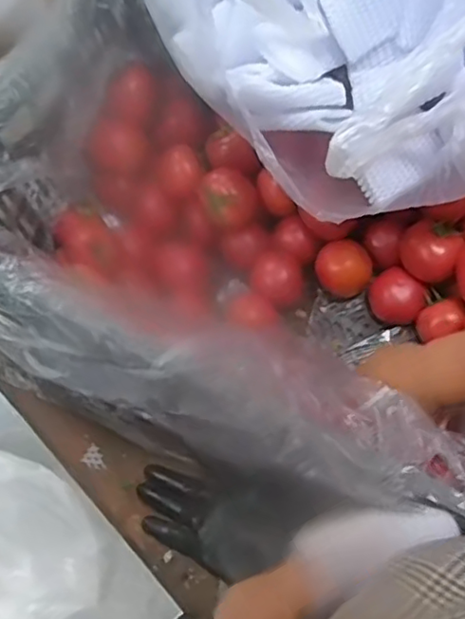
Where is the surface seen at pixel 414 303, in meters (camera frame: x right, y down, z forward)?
(0.210, -0.005, 0.688)

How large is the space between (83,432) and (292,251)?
1.047 ft

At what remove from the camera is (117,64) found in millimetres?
756

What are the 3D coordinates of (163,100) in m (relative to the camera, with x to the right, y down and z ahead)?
(-0.078, -0.256, 0.805)

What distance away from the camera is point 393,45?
1.977 ft

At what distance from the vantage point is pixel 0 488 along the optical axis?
18.54 inches

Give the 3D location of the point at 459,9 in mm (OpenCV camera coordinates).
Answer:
(189, -244, 506)

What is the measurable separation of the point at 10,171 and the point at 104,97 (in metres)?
0.158

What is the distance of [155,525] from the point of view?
62.7cm

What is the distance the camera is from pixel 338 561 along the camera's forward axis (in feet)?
1.005

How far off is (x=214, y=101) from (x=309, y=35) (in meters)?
0.109

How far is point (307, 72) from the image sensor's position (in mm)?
599

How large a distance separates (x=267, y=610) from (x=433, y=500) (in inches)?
5.88

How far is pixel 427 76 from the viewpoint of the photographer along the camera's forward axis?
525mm

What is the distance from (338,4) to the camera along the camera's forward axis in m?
0.600

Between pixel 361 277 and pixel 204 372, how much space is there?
312 mm

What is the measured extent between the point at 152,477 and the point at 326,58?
454mm

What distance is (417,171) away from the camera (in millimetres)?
588
